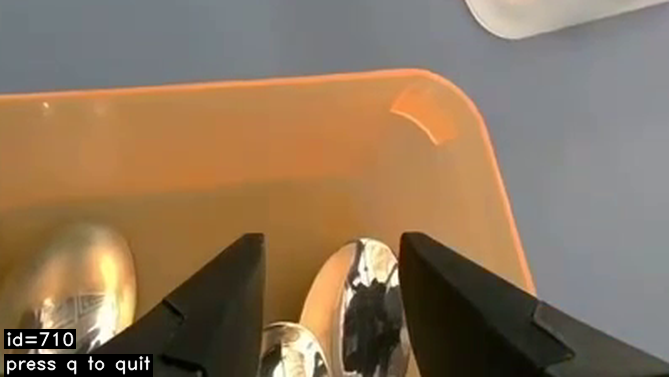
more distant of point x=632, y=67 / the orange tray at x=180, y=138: point x=632, y=67
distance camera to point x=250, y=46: 214mm
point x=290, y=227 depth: 191mm
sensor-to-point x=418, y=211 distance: 176mm
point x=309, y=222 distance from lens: 191mm
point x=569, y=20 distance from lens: 255mm
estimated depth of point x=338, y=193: 195mm
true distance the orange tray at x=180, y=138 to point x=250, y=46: 79mm
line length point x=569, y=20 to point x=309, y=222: 159mm
